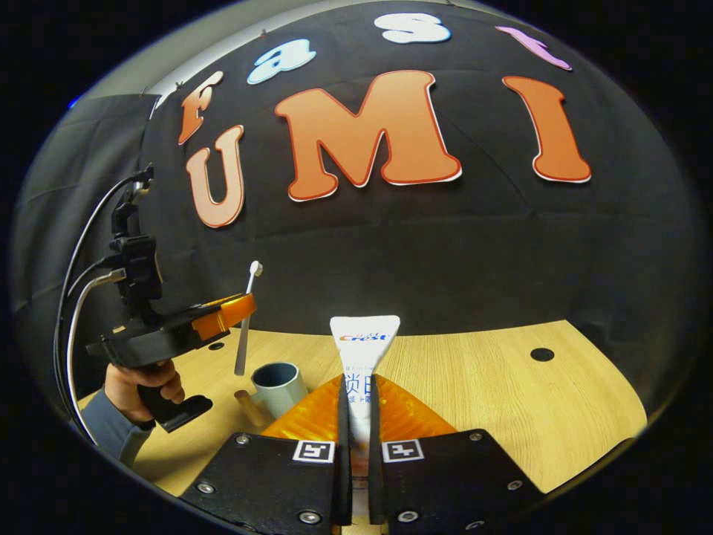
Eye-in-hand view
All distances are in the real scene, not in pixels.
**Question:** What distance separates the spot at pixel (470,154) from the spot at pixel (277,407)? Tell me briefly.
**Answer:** roughly 55.9 centimetres

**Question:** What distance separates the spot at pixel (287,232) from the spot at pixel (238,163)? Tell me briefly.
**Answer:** roughly 26.9 centimetres

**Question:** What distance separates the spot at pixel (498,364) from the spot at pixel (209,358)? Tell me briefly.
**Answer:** roughly 66.4 centimetres

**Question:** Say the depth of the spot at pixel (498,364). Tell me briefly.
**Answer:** 34.7 centimetres or so.

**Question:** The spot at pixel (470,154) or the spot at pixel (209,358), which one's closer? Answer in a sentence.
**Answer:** It looks like the spot at pixel (470,154) is nearer.

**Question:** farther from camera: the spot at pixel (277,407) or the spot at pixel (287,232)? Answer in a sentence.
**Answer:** The farther one is the spot at pixel (287,232).

